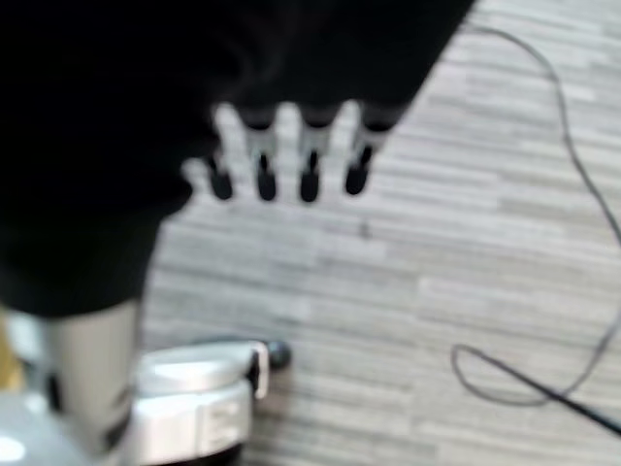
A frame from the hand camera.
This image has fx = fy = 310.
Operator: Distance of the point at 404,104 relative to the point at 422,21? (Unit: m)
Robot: 0.025 meters
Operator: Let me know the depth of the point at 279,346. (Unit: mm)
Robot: 591 millimeters
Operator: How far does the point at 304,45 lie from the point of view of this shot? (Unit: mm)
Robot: 71 millimeters
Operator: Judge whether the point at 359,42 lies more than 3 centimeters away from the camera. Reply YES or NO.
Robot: YES
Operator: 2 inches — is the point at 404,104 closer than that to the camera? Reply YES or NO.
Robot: NO
